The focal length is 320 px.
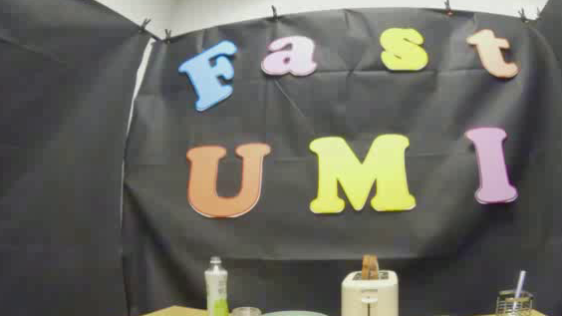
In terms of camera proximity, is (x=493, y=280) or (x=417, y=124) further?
(x=417, y=124)

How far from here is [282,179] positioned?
3.420ft

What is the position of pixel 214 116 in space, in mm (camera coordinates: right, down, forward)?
(-246, -184, 1177)

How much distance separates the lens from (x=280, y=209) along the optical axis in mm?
1003

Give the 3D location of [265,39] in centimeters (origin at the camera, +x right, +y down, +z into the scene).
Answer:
(-7.2, -57.3, 125.8)

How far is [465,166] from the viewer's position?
0.914 metres

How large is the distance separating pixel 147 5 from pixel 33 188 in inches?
49.66

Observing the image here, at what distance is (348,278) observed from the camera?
2.071ft

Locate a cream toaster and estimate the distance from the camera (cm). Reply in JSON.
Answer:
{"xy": [369, 307], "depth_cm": 54.4}

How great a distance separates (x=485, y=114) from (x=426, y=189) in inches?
15.69

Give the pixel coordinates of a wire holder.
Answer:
(513, 311)

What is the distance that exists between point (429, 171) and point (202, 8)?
1.472 m

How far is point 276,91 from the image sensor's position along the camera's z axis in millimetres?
1162

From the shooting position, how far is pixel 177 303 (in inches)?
36.25

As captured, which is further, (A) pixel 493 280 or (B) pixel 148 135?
(B) pixel 148 135

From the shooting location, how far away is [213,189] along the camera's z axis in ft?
3.478

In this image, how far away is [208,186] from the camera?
106.6cm

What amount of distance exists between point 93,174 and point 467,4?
1716 millimetres
